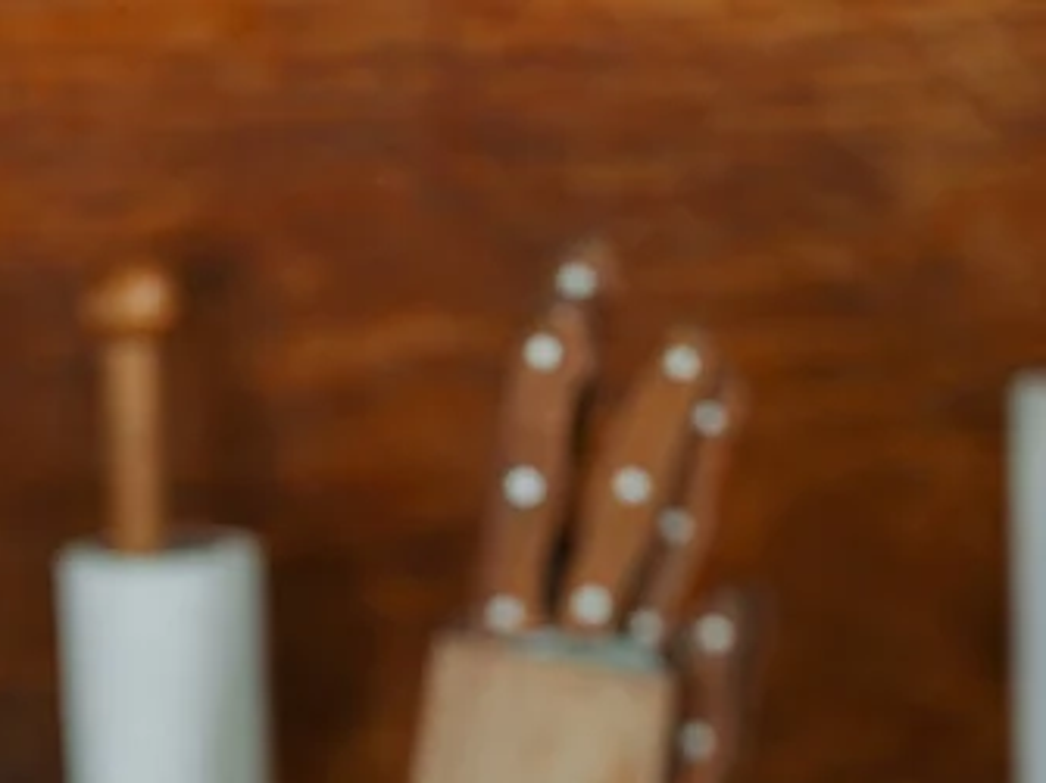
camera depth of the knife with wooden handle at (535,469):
1.54 metres.
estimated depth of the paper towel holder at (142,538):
1.61 metres.
